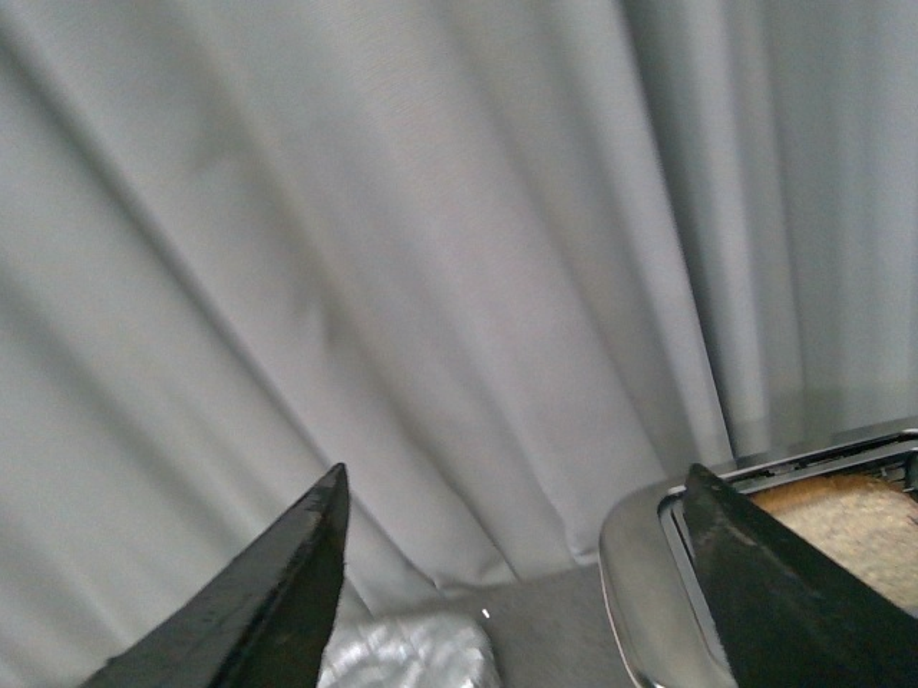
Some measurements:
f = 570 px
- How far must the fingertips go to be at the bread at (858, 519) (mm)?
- 255 mm
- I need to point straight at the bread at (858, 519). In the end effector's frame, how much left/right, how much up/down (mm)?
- right: 181 mm / down: 135 mm
